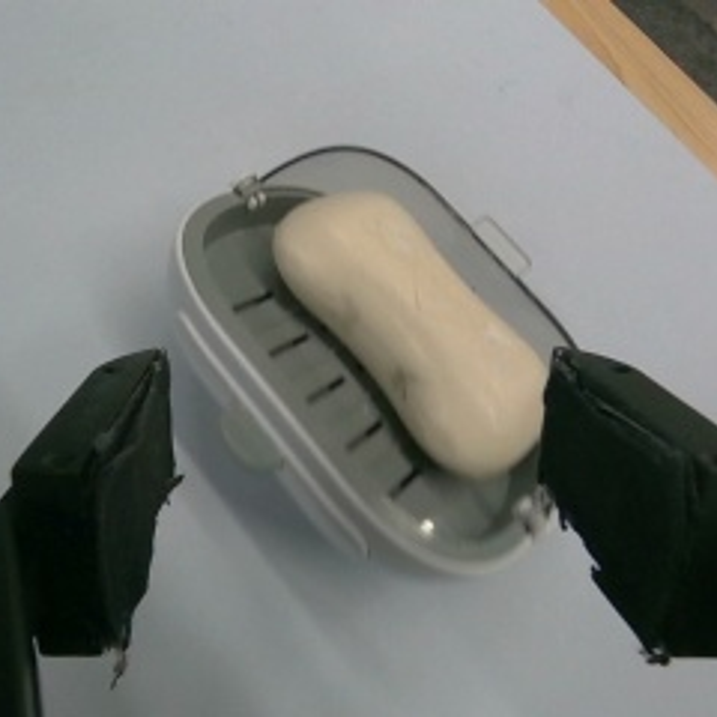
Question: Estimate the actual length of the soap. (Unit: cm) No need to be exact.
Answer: 9 centimeters

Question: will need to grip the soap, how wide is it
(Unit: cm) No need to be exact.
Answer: 4 centimeters

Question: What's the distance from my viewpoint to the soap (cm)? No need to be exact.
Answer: 17 centimeters

